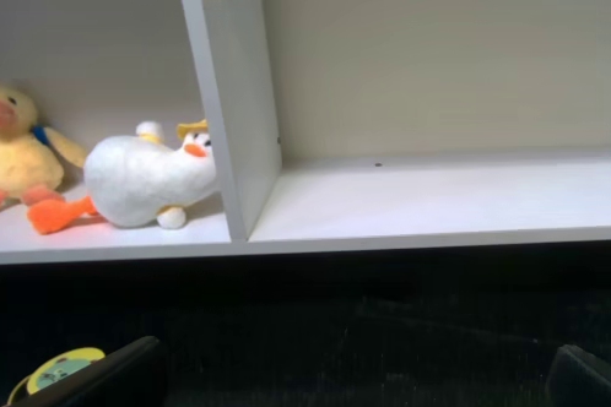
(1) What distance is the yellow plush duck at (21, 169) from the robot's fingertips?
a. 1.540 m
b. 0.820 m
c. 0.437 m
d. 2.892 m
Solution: c
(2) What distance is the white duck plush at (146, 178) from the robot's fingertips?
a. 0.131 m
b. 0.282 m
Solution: b
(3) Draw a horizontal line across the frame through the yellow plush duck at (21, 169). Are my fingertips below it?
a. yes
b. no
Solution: a
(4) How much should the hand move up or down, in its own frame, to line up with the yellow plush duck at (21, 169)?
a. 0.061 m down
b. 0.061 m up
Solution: a
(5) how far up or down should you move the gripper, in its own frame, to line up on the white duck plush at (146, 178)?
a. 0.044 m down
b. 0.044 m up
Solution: a
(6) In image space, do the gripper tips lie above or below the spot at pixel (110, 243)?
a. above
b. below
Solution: b
